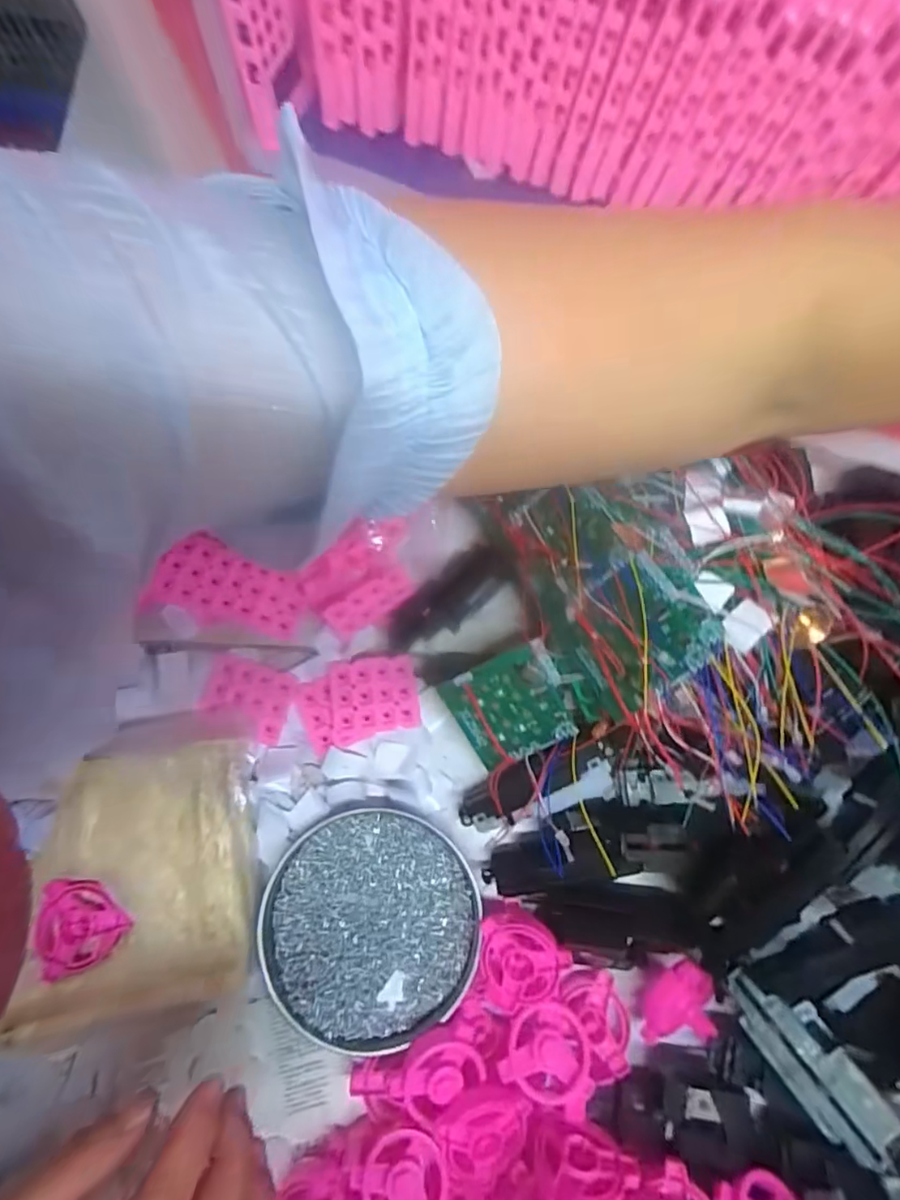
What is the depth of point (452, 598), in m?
0.38
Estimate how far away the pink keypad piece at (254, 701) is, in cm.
38.5
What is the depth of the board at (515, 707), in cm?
36.0
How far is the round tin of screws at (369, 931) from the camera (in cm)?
35.3
